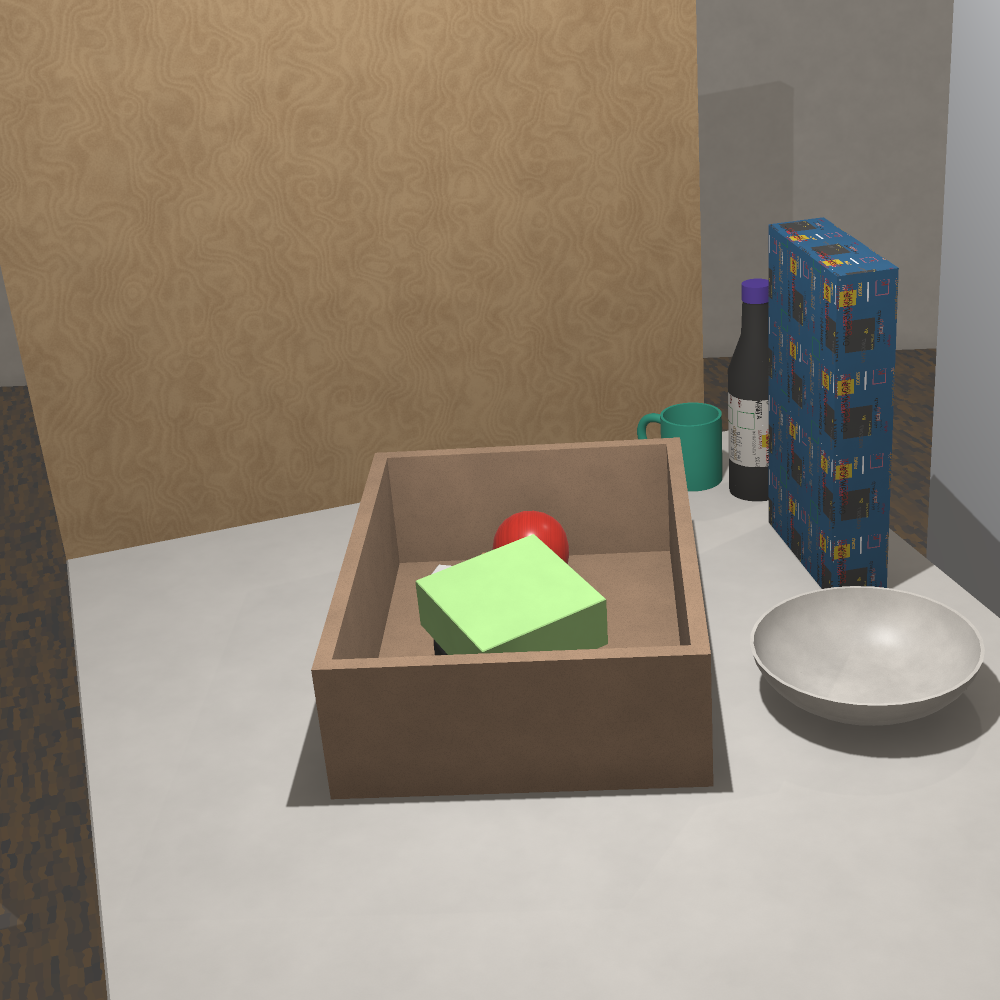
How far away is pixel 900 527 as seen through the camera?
11.344 ft

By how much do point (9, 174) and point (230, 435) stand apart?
38.9cm

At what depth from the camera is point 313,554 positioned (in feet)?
5.244

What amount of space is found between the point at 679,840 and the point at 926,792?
0.639ft

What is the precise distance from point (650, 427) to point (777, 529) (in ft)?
1.535

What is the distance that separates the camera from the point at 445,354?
6.159ft

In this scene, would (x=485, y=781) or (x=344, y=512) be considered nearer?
(x=485, y=781)

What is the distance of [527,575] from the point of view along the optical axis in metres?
1.264

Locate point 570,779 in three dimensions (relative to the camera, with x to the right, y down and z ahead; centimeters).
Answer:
(5.5, 21.7, 119.6)

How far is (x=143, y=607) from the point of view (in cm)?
152.3

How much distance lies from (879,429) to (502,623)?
1.315 feet

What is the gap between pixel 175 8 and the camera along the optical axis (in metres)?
1.630

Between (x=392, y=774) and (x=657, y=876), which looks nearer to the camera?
(x=657, y=876)

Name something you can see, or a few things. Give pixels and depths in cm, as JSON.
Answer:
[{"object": "mug", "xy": [694, 439], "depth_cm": 163.7}, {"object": "box", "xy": [512, 603], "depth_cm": 123.4}]

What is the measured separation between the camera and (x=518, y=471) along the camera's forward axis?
1.509 metres

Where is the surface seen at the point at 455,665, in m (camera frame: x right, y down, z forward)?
(-0.033, 0.124, 1.156)

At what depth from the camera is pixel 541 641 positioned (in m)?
1.216

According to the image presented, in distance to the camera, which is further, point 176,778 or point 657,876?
point 176,778
